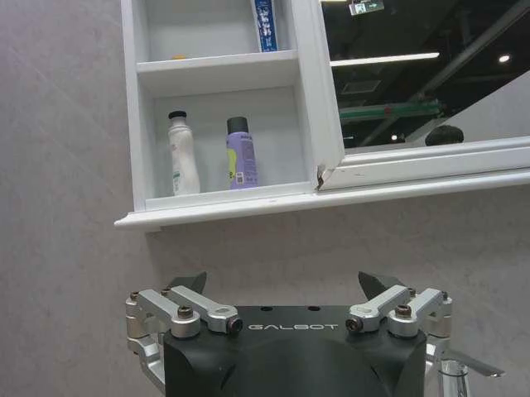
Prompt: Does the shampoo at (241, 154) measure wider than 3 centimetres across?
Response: yes

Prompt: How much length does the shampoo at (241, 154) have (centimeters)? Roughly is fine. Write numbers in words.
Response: twelve centimetres

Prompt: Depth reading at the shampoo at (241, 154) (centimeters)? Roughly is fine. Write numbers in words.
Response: fifty-one centimetres

